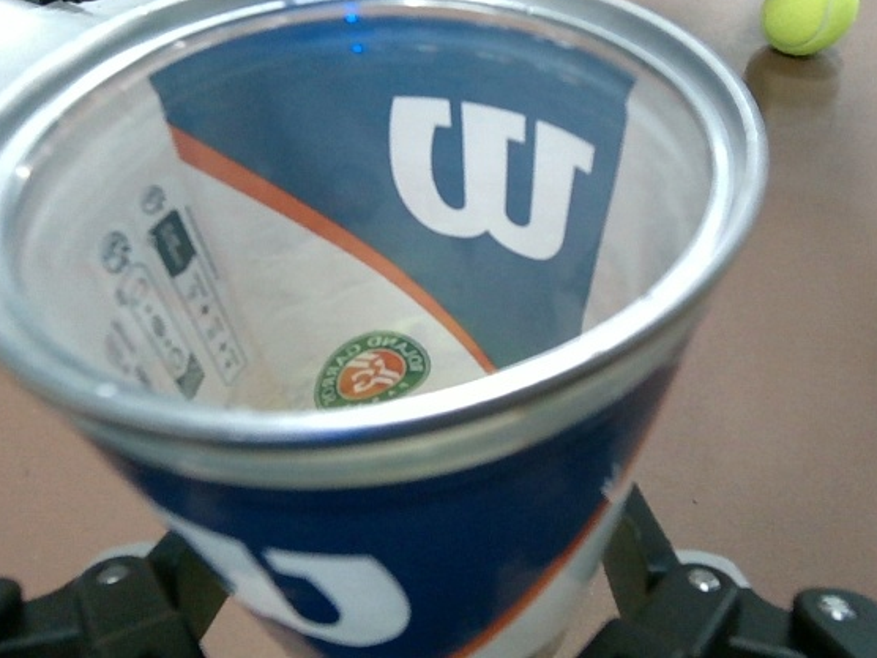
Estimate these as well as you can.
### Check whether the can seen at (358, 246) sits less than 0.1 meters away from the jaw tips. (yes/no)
yes

